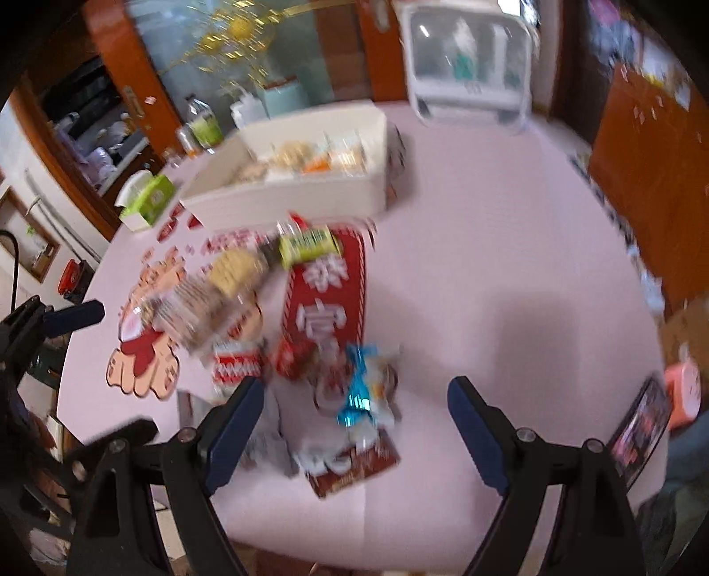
Q1. Which object, the red box near column 328, row 288 or the blue-wrapped snack near column 359, row 390, has more distance to the camera?
A1. I think the red box.

Q2. Which object, the spot at column 467, row 223 or the spot at column 241, row 365, has more distance to the camera?
A2. I think the spot at column 467, row 223.

Q3. Which object, the spot at column 274, row 314 or the spot at column 159, row 130, has more distance to the camera?
A3. I think the spot at column 159, row 130.

Q4. Which object, the spot at column 402, row 300 or the spot at column 460, row 469, has more distance to the camera?
A4. I think the spot at column 402, row 300.

